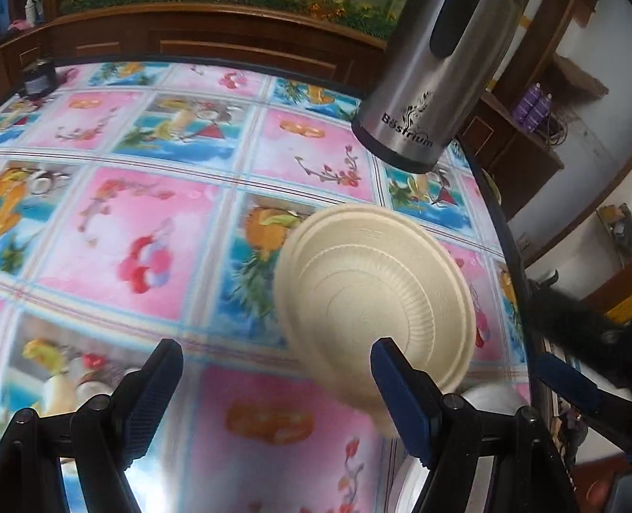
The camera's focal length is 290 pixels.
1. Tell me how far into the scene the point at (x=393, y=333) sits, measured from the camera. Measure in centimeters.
It's 21.7 cm away.
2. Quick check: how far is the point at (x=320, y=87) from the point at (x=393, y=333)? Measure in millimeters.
Somewhere around 371 mm.
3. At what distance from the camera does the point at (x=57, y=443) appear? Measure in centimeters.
Roughly 4.4 cm from the viewpoint.
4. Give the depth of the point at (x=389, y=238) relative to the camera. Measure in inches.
Maybe 8.9 in.
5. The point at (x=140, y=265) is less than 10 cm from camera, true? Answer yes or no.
no
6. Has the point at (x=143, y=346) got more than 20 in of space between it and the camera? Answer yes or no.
no
